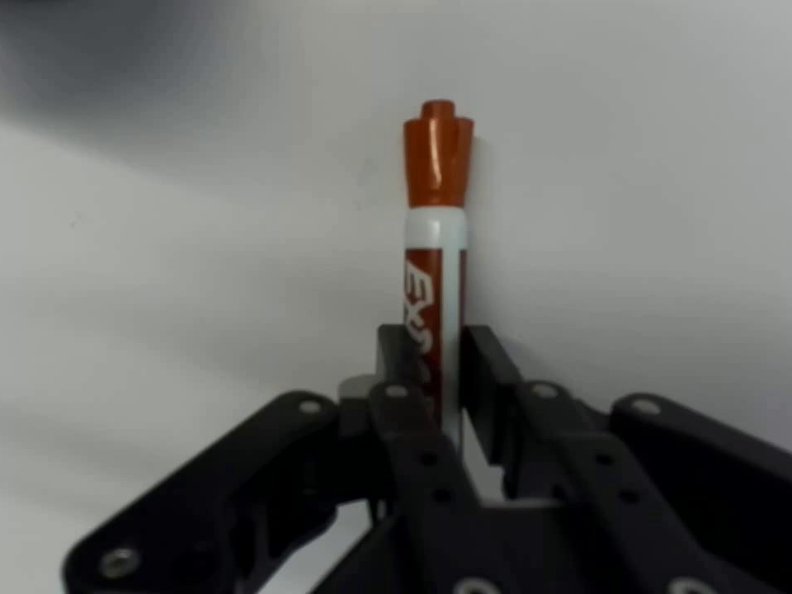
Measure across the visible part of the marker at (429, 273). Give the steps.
Real size ~ 1.6 cm
Endpoints: (405, 272), (464, 275)
Size in pixels = sqrt((464 - 405)**2 + (275 - 272)**2) = 59 px
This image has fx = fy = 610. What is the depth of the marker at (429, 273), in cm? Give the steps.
Distance = focal length * real size / size in pixels = 610 * 1.6 / 59 = 16.5 cm
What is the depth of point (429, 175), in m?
0.160
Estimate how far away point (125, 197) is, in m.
0.179
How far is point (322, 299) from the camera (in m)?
0.186
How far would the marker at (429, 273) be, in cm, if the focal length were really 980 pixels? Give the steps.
Distance = focal length * real size / size in pixels = 980 * 1.6 / 59 = 26.6 cm
